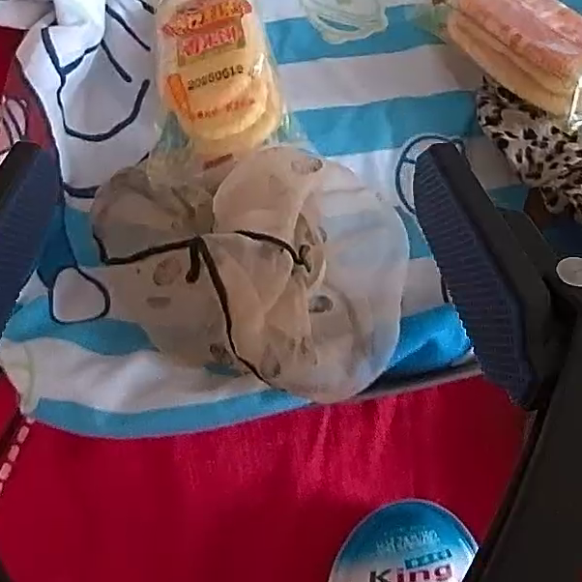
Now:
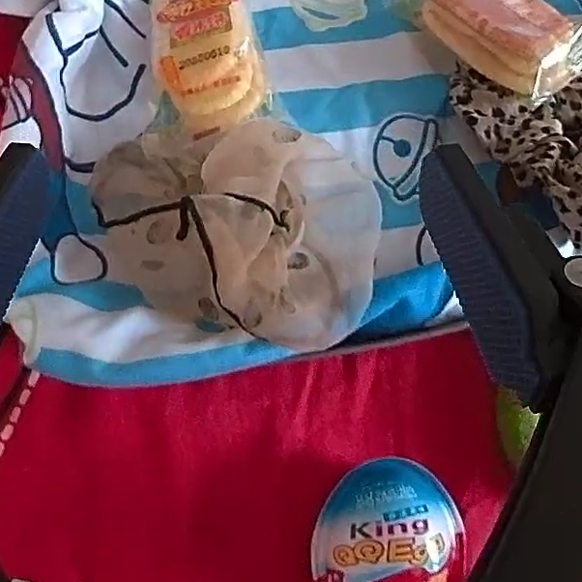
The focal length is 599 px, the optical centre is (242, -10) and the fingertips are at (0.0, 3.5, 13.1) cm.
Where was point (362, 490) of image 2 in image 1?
[383, 535]
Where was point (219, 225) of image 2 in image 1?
[234, 267]
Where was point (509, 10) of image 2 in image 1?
[542, 24]
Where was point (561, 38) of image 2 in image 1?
out of view
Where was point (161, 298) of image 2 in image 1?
[168, 338]
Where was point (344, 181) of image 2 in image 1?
[367, 212]
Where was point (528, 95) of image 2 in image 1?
[562, 116]
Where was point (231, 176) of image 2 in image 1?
[246, 209]
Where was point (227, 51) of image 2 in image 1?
[240, 71]
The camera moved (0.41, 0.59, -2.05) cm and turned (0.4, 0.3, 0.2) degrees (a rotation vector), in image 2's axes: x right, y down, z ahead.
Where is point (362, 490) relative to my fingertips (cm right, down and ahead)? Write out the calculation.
In image 1: (383, 535)
Lens distortion: too large to triangulate
Depth ≈ 14.5 cm
Right of the camera ≈ 4.0 cm
Down from the camera ≈ 16.7 cm
Offset = (right, down, depth) - fingertips = (4.0, 16.7, 14.5) - (0.0, 3.5, 13.1) = (4.0, 13.2, 1.4) cm
If I closed now, would that point be between the fingertips? no
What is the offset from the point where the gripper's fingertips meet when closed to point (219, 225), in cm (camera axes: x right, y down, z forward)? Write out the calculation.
In image 1: (234, 267)
Lens distortion: too large to triangulate
Depth ≈ 17.3 cm
Right of the camera ≈ -0.7 cm
Down from the camera ≈ 7.2 cm
Offset = (right, down, depth) - fingertips = (-0.7, 7.2, 17.3) - (0.0, 3.5, 13.1) = (-0.7, 3.7, 4.2) cm
If I closed now, would that point be between the fingertips? no
